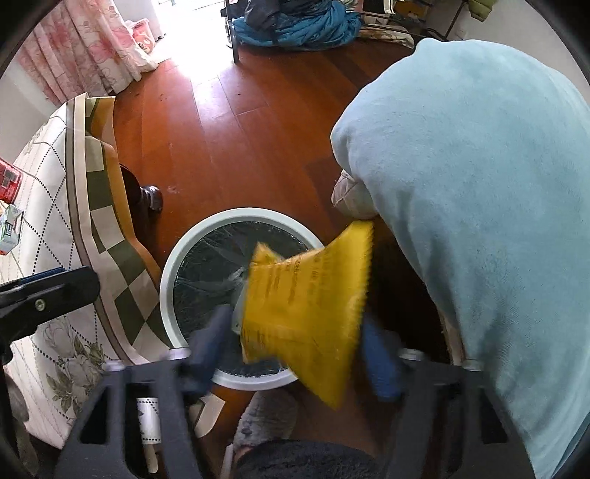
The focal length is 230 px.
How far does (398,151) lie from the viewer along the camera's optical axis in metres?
0.105

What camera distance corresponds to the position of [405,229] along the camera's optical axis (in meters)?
0.114

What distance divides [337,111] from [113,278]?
777 millimetres

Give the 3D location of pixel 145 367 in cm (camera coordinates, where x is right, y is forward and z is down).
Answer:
(-5.6, 6.3, 4.4)

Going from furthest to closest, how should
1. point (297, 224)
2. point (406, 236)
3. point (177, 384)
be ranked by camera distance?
point (297, 224)
point (406, 236)
point (177, 384)

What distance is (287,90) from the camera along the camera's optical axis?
0.681 m

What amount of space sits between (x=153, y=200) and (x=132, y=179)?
0.105 m

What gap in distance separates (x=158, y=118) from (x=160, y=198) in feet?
1.315

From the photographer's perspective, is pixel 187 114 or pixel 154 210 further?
pixel 187 114

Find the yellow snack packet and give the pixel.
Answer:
(305, 316)

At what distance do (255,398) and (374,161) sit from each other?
0.539 meters

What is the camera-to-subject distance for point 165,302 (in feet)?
0.878

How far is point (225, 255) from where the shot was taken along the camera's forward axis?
0.381 meters

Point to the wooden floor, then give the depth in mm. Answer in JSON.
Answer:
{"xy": [229, 147], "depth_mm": 626}

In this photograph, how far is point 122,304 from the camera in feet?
0.917

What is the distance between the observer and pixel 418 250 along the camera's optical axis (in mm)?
106

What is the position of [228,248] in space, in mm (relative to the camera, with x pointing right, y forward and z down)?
(-109, 366, -3)

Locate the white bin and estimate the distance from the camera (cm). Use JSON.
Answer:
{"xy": [168, 283], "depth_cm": 27.4}

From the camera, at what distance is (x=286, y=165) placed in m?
0.612

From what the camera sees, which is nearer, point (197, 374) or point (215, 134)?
point (197, 374)
